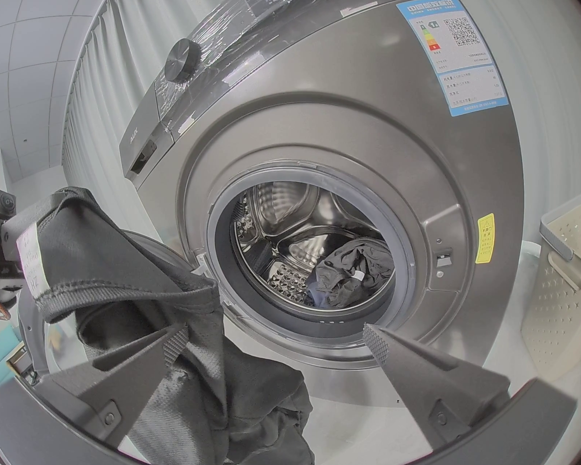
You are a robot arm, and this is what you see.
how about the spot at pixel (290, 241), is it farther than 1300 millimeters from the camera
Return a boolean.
False
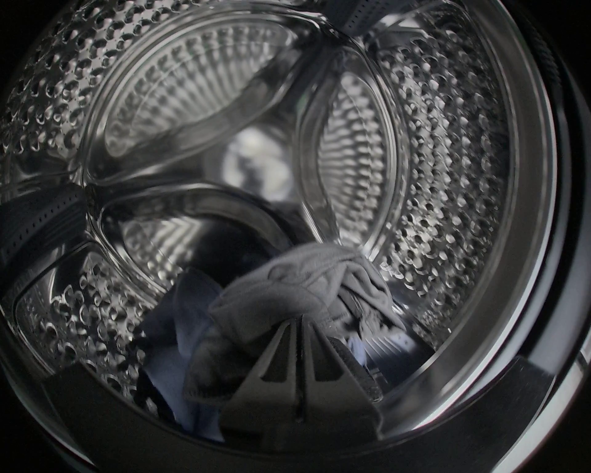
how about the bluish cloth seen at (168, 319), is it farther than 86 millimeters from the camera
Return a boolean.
True
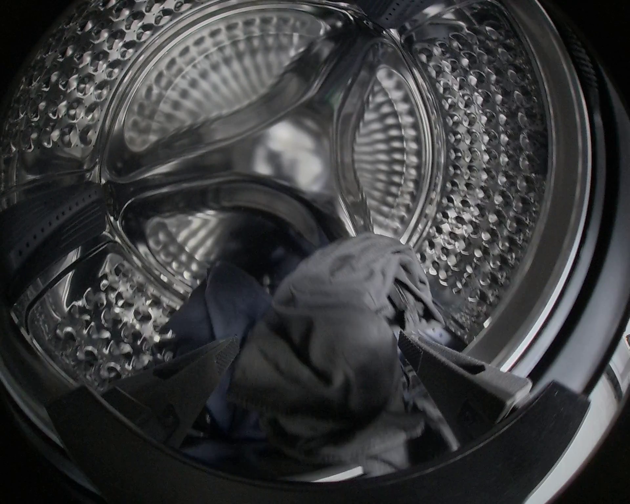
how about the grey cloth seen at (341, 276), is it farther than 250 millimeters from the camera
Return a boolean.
False
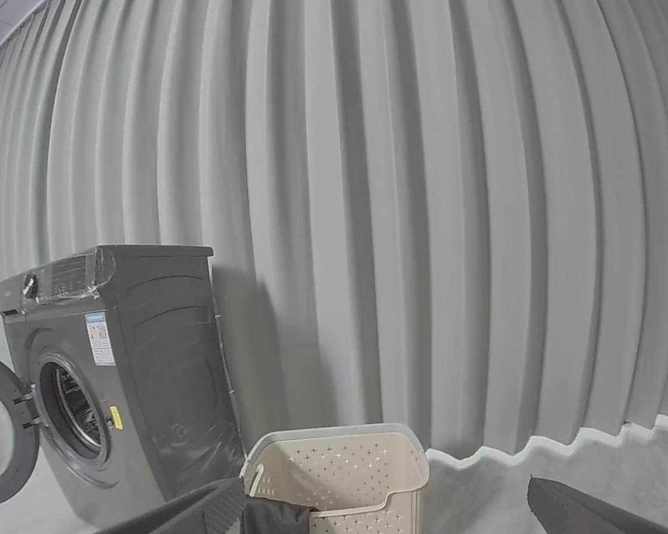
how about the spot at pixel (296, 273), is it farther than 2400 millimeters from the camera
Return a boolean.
False
